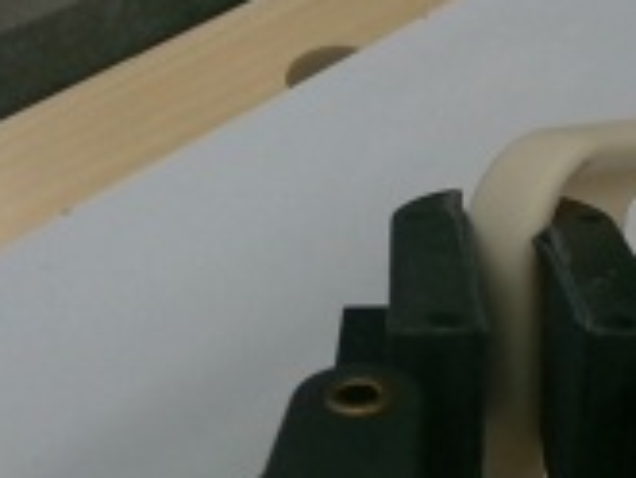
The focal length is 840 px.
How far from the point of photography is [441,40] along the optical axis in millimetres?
409

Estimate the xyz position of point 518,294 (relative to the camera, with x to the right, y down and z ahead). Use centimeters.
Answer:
(2.4, 0.7, 9.6)

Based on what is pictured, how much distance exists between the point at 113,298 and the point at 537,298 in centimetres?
25.2

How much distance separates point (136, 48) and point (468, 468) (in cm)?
151.7

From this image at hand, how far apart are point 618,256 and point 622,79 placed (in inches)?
12.62

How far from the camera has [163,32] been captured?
5.064 feet

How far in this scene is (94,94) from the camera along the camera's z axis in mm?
436

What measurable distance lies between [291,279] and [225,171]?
6.7 cm

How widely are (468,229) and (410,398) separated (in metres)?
0.04

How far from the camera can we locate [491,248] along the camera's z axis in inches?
3.93

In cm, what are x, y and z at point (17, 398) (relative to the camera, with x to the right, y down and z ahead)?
(-10.0, 5.4, 30.1)

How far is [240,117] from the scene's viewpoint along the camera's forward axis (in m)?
0.39

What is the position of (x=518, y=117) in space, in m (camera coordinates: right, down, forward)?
(0.091, -0.055, 0.369)

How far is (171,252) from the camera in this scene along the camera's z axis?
33.8 cm

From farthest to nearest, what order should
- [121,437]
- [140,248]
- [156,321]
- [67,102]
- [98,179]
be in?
[67,102], [98,179], [140,248], [156,321], [121,437]

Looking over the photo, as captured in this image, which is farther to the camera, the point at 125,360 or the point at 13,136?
the point at 13,136

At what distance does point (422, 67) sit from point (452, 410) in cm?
33.6

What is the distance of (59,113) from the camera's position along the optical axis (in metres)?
0.43

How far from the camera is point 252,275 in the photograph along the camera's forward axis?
1.071 ft

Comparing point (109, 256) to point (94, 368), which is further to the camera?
point (109, 256)

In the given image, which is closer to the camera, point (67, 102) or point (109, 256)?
point (109, 256)

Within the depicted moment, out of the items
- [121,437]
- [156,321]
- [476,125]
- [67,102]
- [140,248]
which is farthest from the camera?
[67,102]

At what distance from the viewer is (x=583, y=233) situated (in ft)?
0.31
